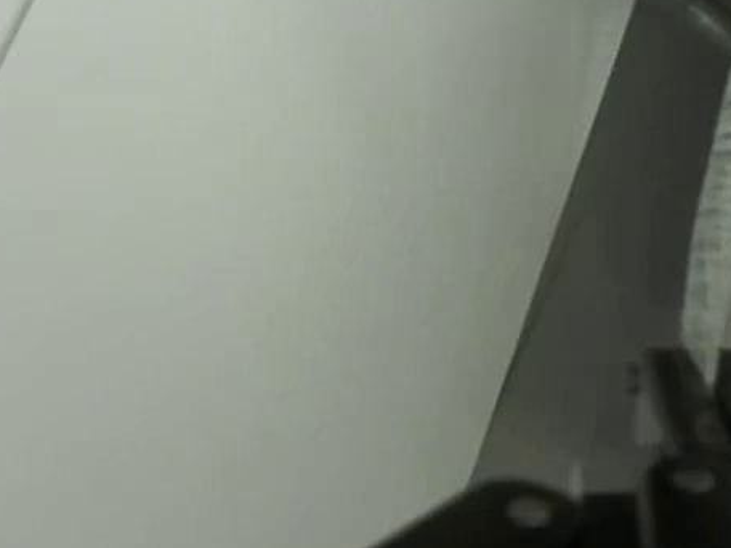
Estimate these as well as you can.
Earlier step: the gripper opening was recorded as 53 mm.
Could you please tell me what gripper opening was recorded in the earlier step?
53 mm
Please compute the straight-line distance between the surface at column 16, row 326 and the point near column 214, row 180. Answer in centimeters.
19.9 cm
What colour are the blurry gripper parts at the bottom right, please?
Mostly black
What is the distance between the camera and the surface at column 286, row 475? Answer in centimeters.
102.1 cm
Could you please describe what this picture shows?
A close, dim view of a large, plain pale surface with a darker grey area beside it on the right and blurry dark gripper parts at the bottom right.
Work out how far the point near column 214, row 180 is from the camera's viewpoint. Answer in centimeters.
98.8 cm
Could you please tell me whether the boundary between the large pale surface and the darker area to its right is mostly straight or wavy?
Mostly straight
